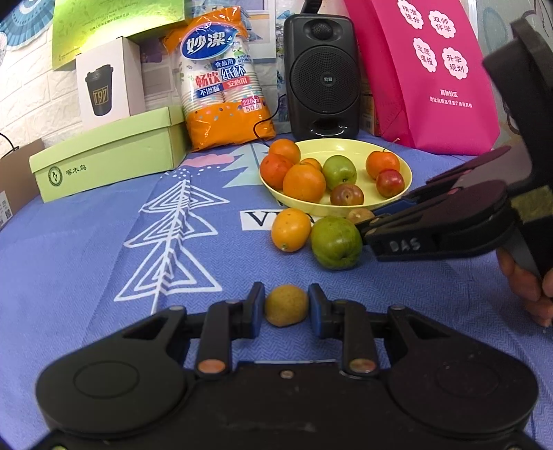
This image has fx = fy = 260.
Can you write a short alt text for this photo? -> Two black grippers reach toward round fruit on a blue patterned tablecloth, with a speaker and bags behind.
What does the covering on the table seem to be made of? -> It seems to be made of woven fabric.
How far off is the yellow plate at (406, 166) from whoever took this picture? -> Relative to the camera, the yellow plate at (406, 166) sits at a depth of 299 mm.
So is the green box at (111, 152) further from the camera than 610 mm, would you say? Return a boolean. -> False
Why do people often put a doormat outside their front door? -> To wipe dirt off shoes
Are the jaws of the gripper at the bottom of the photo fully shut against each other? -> No, they are parted, with a small round brownish item between them.
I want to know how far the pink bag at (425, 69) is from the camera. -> The camera is separated from the pink bag at (425, 69) by 354 mm.
